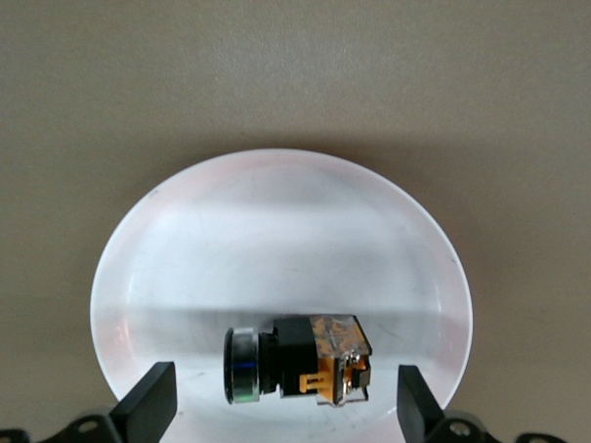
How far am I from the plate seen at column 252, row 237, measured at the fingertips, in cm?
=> 6.7 cm
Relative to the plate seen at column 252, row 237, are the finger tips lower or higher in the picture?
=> lower
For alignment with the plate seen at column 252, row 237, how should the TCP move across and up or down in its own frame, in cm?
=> 2.0 cm left, then 5.6 cm up
